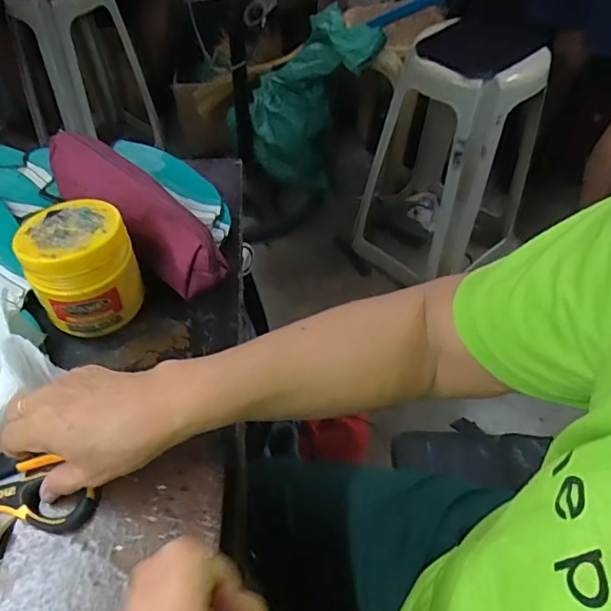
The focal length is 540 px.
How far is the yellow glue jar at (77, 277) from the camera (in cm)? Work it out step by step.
Endpoints: (54, 204), (114, 332)
Physical span ≈ 12.8 cm
Apparent span = sqrt((114 - 54)^2 + (332 - 204)^2) = 141 px
Distance from the camera = focal length * physical span / apparent span = 540 * 12.8 / 141 = 49.0 cm
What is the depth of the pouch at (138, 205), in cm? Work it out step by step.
Endpoints: (50, 138), (221, 281)
Physical span ≈ 22.0 cm
Apparent span = sqrt((221 - 50)^2 + (281 - 138)^2) = 223 px
Distance from the camera = focal length * physical span / apparent span = 540 * 22.0 / 223 = 53.3 cm
